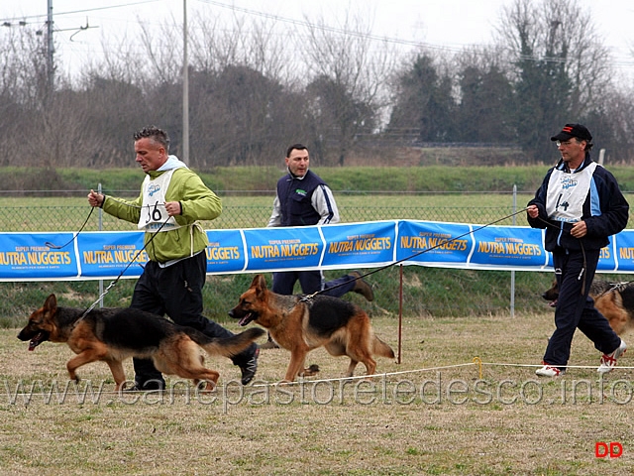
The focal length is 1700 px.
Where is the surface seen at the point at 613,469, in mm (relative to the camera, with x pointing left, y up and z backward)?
(-1373, -1070, -7859)

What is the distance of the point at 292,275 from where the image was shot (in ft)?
58.0

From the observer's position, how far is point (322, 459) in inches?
326

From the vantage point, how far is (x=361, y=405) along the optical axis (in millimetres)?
11125

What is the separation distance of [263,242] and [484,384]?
6.53 meters

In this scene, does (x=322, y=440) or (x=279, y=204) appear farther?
(x=279, y=204)

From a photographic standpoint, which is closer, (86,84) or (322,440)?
(322,440)

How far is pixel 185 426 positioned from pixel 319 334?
381 cm

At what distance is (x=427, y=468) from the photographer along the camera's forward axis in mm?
7977

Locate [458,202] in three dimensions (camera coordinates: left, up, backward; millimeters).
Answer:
(-4150, 1034, -49937)

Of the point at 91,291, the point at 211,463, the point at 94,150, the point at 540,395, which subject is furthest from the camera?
the point at 94,150

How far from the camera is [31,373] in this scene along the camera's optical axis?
1385 centimetres

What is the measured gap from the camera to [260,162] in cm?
7944

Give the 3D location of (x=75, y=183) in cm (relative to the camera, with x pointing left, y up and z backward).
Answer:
(853, 191, -6006)

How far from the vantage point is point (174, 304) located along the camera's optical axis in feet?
39.0

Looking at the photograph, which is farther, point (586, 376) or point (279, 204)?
point (279, 204)

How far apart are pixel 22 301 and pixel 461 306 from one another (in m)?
6.09

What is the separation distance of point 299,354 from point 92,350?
1900 mm

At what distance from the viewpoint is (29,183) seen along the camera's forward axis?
2248 inches

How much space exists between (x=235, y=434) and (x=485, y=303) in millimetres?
14388

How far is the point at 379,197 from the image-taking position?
5337 cm

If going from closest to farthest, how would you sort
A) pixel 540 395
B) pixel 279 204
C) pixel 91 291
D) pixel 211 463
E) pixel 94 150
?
1. pixel 211 463
2. pixel 540 395
3. pixel 279 204
4. pixel 91 291
5. pixel 94 150

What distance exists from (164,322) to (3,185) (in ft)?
146
